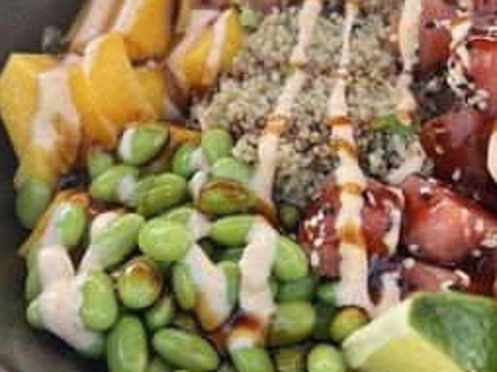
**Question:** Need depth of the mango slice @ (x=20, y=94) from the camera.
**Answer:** 36.9 centimeters

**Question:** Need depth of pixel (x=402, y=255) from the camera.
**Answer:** 34.7 centimeters

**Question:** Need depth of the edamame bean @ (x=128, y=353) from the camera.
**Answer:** 32.6 centimeters

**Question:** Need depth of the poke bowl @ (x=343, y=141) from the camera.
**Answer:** 35.8 centimeters

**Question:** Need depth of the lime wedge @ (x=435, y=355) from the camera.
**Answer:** 30.5 centimeters

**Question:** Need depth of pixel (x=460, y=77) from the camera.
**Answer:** 36.0 centimeters

